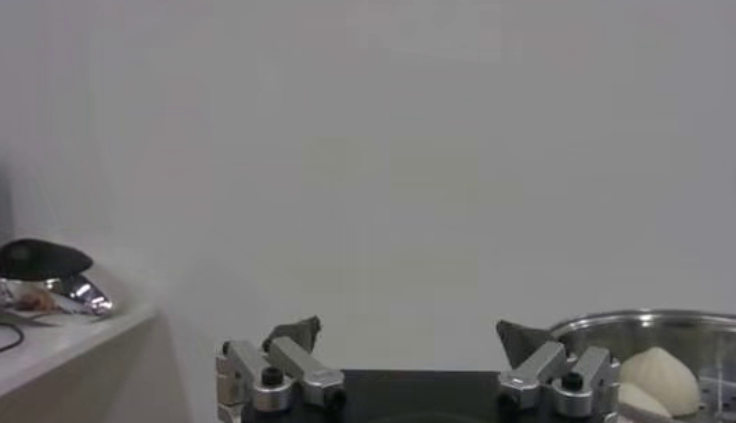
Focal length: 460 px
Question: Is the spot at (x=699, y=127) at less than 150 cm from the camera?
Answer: yep

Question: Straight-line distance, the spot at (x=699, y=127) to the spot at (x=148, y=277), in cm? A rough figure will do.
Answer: 84

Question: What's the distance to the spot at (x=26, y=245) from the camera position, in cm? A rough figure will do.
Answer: 65

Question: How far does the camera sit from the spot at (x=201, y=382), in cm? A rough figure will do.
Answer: 72

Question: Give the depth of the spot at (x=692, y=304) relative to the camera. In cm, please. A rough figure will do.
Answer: 64

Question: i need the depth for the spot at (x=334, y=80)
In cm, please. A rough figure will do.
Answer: 66

